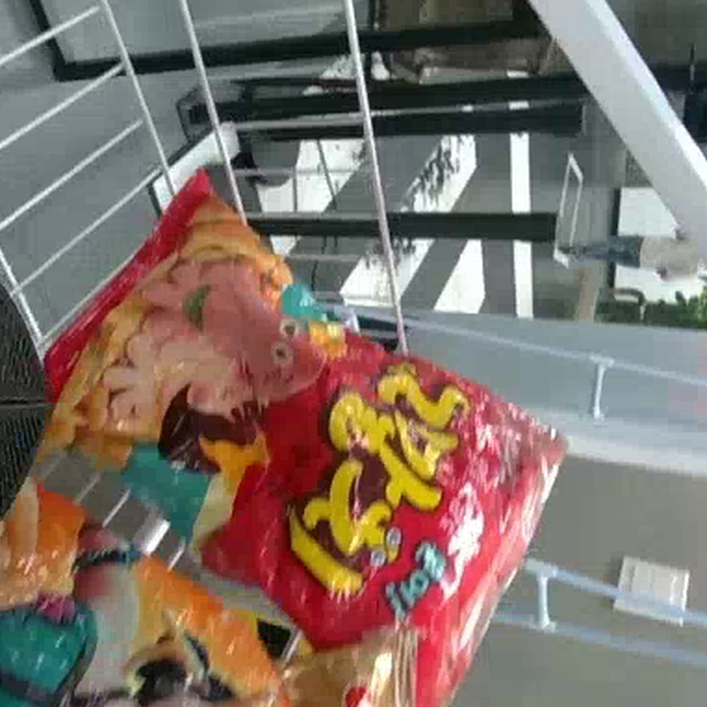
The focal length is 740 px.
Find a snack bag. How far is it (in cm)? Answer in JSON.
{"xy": [342, 475], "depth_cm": 26.8}
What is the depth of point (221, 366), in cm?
29.3
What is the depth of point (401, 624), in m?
0.263
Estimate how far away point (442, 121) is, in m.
1.917
